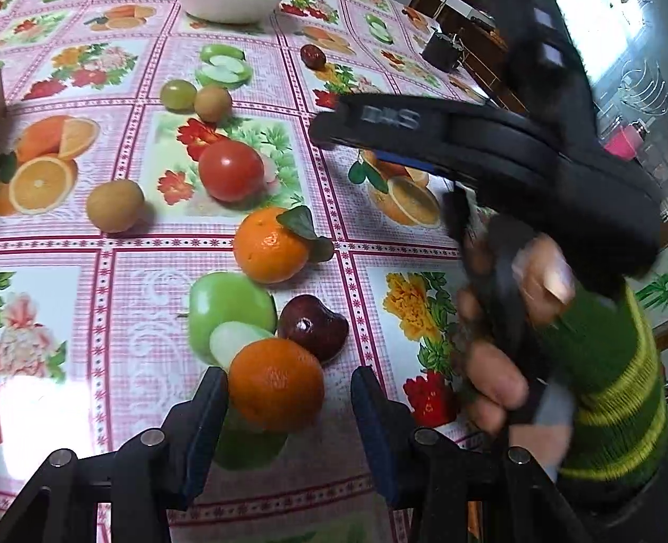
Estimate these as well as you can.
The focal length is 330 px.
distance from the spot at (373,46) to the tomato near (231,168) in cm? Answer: 38.3 cm
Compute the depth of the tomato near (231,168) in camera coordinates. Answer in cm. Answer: 14.7 cm
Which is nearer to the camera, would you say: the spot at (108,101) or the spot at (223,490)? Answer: the spot at (223,490)
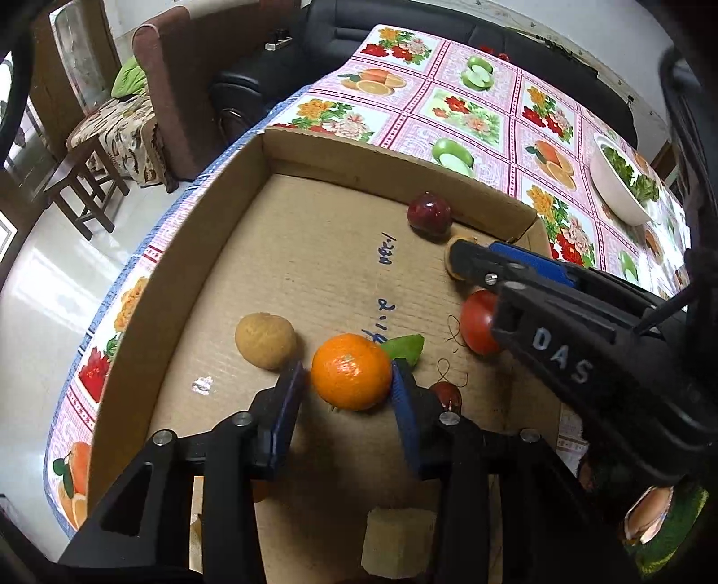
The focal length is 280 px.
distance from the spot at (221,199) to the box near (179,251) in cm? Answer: 4.3 cm
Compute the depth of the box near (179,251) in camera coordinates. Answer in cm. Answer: 12.5 cm
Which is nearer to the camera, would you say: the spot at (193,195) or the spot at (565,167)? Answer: the spot at (193,195)
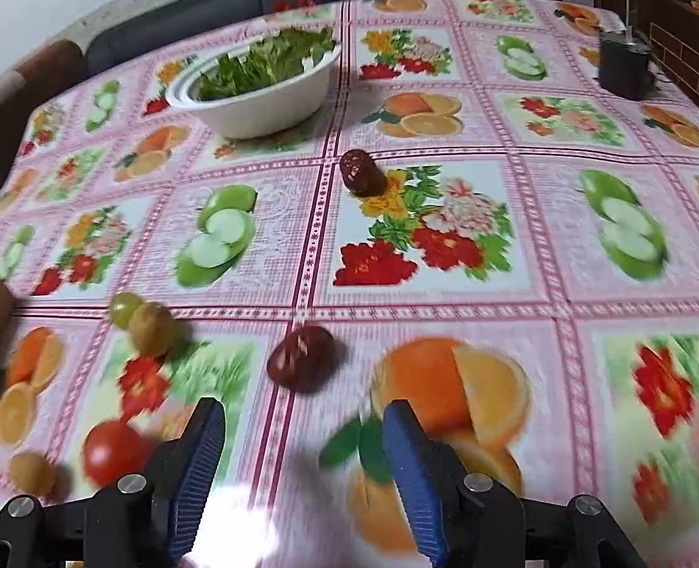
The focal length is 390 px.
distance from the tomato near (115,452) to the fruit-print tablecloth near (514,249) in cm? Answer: 20.4 cm
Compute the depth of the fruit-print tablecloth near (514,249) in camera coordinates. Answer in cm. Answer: 18.8 cm
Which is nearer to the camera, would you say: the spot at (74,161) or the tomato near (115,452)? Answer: the tomato near (115,452)
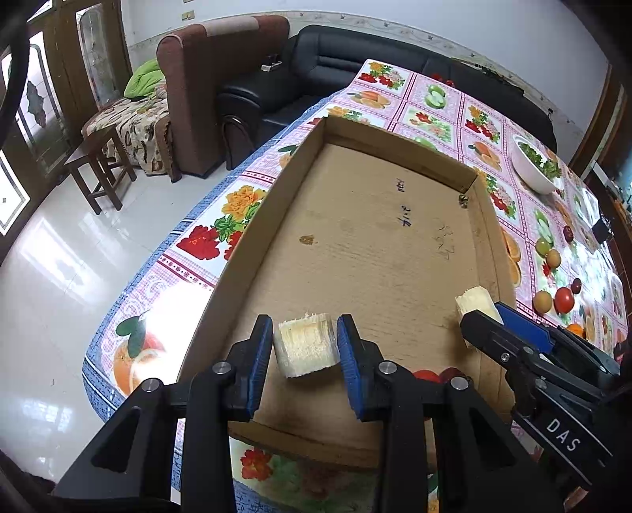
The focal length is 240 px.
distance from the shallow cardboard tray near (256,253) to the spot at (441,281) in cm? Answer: 15.0 cm
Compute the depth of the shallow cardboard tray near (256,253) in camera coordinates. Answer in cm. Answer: 16.7 cm
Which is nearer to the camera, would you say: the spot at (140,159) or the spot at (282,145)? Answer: the spot at (282,145)
